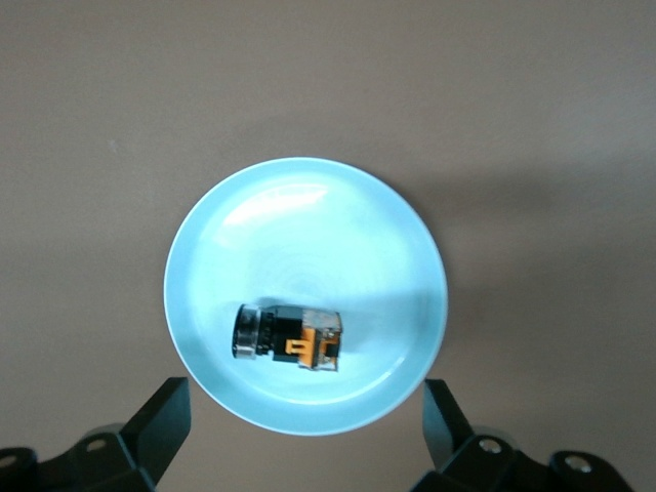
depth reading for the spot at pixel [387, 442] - 28.7 centimeters.
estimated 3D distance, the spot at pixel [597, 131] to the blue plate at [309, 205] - 18.6 centimeters.
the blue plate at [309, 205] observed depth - 26.0 centimeters.
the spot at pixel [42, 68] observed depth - 27.3 centimeters.
